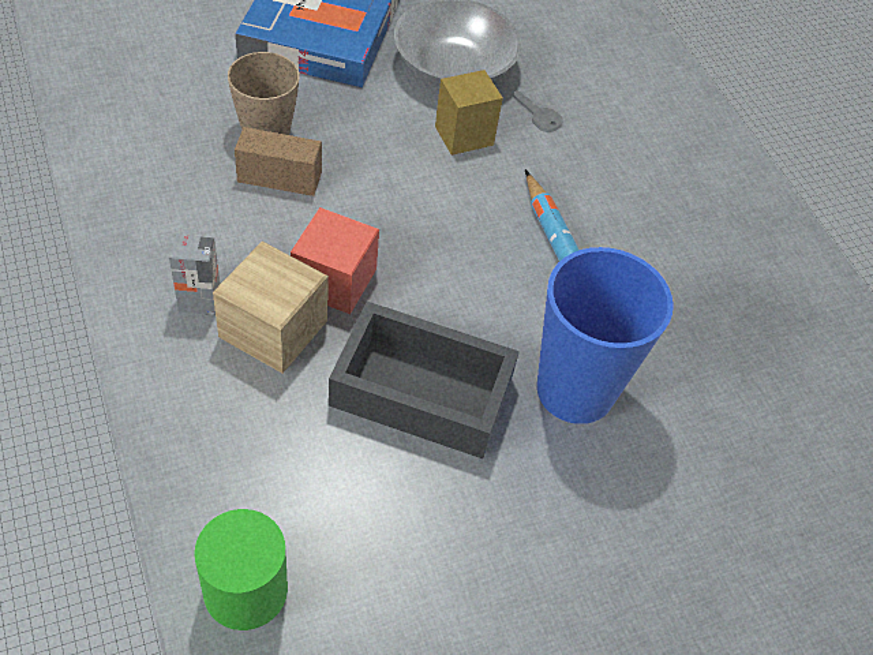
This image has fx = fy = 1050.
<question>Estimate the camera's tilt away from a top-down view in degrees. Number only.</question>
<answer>37</answer>
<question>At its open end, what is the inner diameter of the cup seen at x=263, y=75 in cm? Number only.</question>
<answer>4.6</answer>
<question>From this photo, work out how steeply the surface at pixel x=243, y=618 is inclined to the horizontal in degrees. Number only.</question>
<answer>90</answer>
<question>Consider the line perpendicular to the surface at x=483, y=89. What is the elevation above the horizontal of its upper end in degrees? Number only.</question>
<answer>90</answer>
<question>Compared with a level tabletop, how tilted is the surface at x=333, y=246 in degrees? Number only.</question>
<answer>0</answer>
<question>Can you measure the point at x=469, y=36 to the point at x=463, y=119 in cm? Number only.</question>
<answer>12.6</answer>
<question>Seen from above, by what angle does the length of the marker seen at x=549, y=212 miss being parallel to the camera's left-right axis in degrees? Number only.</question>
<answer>72</answer>
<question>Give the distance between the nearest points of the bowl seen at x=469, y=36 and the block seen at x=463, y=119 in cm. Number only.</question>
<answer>0.8</answer>
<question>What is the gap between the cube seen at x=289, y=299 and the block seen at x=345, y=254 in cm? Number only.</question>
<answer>0.7</answer>
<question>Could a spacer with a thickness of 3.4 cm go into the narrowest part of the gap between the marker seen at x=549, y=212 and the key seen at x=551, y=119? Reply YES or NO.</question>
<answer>YES</answer>
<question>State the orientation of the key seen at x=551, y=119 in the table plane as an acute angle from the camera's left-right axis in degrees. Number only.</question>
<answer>51</answer>
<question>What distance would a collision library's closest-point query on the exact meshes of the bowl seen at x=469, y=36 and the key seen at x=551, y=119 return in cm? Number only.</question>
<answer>1.7</answer>
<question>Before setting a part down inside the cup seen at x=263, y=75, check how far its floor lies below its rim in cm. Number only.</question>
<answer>5.0</answer>
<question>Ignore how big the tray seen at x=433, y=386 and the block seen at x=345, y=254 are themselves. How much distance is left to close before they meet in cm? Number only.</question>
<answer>1.4</answer>
